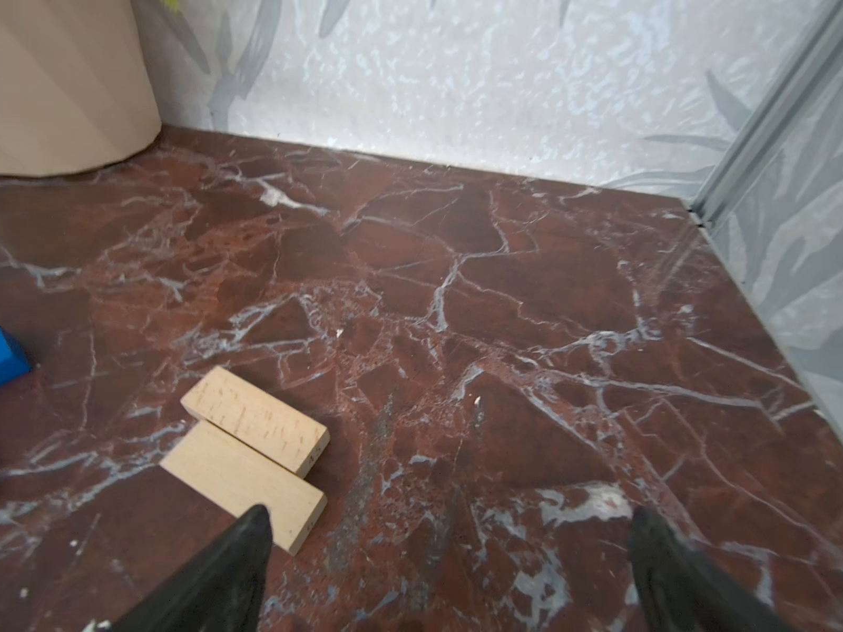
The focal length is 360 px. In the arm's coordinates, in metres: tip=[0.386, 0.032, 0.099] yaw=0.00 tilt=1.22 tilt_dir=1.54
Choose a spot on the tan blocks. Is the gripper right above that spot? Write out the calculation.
Tan blocks: pixel (242, 485)
Spot straight below the gripper: (421, 585)
Gap right in the image ~ -0.087 m
Gap up in the image ~ 0.034 m
Image right, in the arm's axes = (cos(yaw), sin(yaw)) = (cos(0.00), sin(0.00)) = (1.000, 0.000)
Image up, in the arm's axes = (-sin(yaw), cos(yaw)) = (0.000, 1.000)
Move = gap right * image right + gap up * image up = -0.087 * (1.000, 0.000) + 0.034 * (0.000, 1.000) = (-0.087, 0.034) m
Target = tip + move = (0.386, 0.032) + (-0.087, 0.034) = (0.299, 0.066) m
Distance to move = sqrt((-0.087)**2 + 0.034**2) = 0.093 m
Lined up (within 0.02 m)? 0.093 >= 0.02, so no
